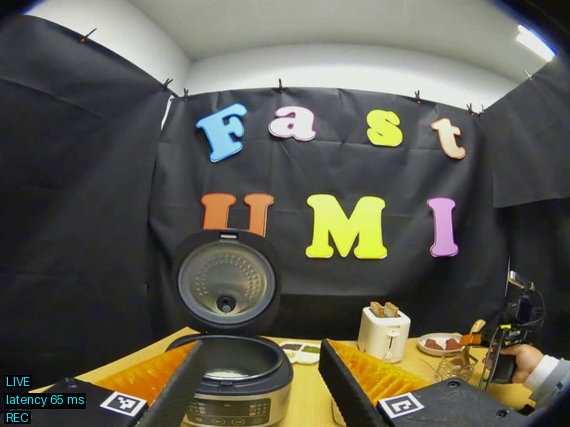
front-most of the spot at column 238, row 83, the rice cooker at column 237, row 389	the rice cooker at column 237, row 389
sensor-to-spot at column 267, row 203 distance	42.1 inches
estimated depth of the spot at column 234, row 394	9.6 inches
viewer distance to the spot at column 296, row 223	41.0 inches
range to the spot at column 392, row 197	40.6 inches
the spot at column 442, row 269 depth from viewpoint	35.7 inches
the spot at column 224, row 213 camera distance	41.3 inches
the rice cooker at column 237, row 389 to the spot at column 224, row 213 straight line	34.1 inches
